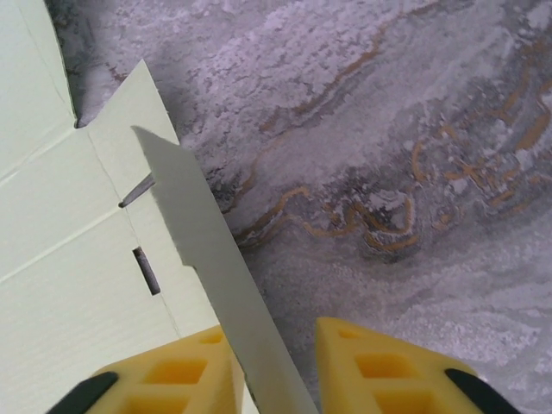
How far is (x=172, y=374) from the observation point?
7.2 centimetres

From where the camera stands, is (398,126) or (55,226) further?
(55,226)

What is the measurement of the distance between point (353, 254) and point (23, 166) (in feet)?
0.491

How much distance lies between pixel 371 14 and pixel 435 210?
0.070 metres

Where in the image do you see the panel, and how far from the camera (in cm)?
[60,224], 14.7 cm

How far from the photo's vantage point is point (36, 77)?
0.486 feet

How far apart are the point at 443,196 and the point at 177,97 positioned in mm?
104

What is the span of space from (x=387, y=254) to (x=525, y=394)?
0.060m

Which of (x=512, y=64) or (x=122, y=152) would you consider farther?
(x=122, y=152)

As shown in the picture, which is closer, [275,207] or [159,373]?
[159,373]

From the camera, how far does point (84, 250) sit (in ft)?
0.474

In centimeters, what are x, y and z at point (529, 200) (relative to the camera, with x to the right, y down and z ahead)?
(7.9, -0.2, 10.4)

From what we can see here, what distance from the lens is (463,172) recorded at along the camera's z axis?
0.109 m

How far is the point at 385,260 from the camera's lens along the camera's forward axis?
115mm

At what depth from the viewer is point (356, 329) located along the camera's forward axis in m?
0.082

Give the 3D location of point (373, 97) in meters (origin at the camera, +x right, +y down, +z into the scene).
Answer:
(0.033, -0.037, 0.115)

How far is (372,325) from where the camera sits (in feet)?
0.383

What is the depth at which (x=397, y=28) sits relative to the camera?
0.369ft
